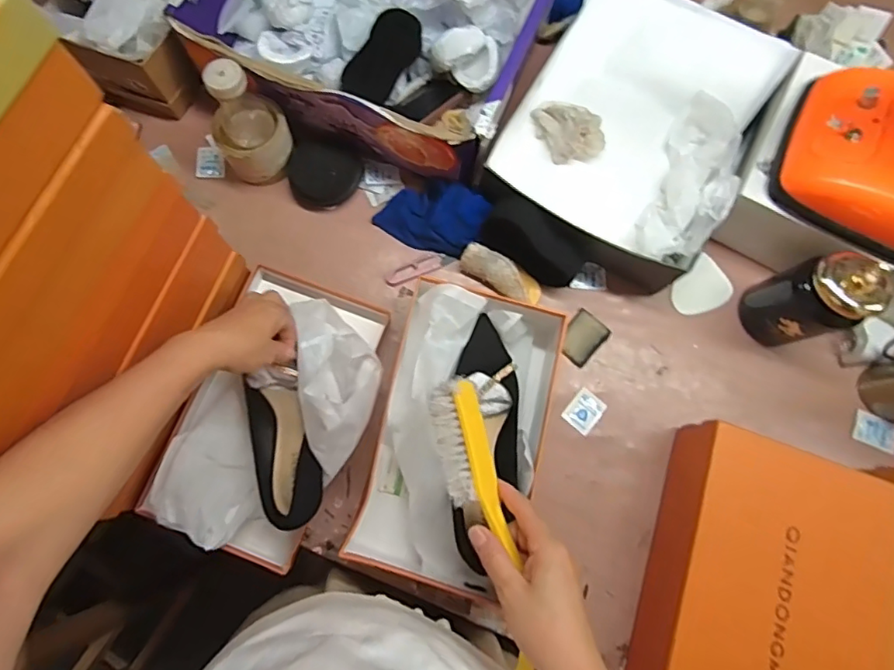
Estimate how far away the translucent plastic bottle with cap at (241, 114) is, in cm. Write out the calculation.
Opposite edges: (214, 58), (275, 182)
Real span ≈ 16.2 cm
Apparent span = sqrt((275 - 214)^2 + (182 - 58)^2) = 138 px
Focal length ≈ 550 px
Depth = focal length * real span / apparent span = 550 * 16.2 / 138 = 64.6 cm
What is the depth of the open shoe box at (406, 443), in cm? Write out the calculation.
Opposite edges: (494, 294), (414, 580)
Real span ≈ 31.6 cm
Apparent span = sqrt((494 - 414)^2 + (580 - 294)^2) = 297 px
Depth = focal length * real span / apparent span = 550 * 31.6 / 297 = 58.5 cm
